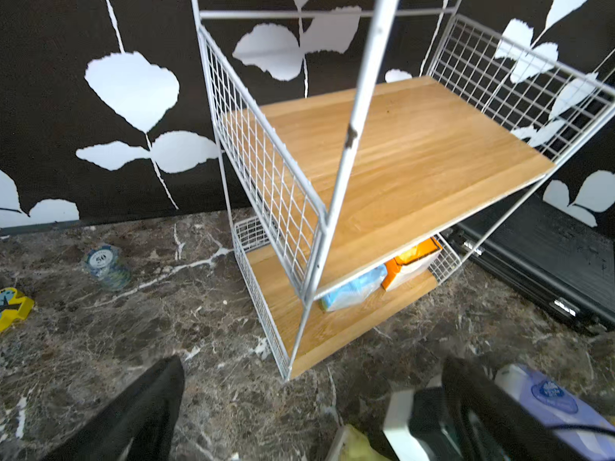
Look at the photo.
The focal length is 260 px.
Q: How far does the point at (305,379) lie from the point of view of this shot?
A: 0.353 m
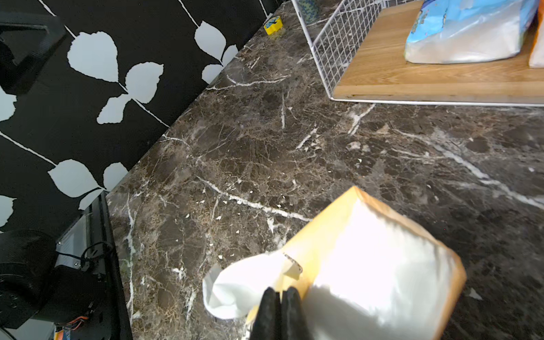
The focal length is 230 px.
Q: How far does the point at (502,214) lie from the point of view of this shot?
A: 0.167 m
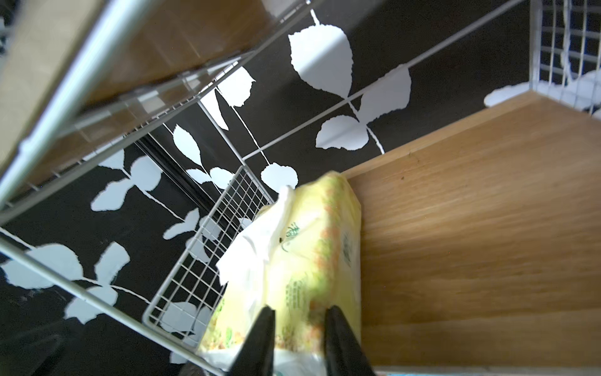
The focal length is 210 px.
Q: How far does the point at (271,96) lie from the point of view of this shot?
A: 0.339 m
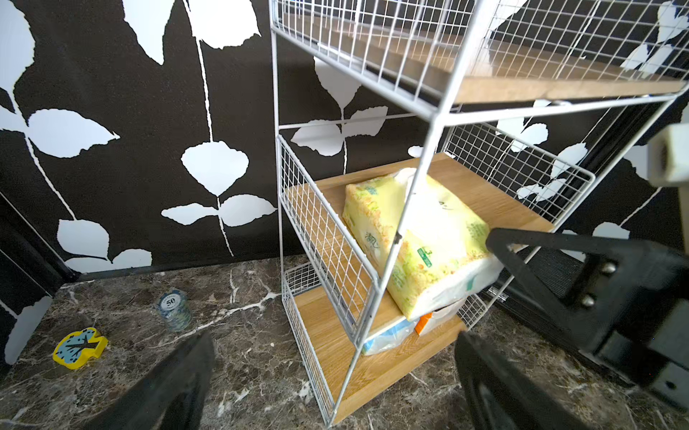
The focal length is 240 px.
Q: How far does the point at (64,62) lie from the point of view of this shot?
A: 0.286 m
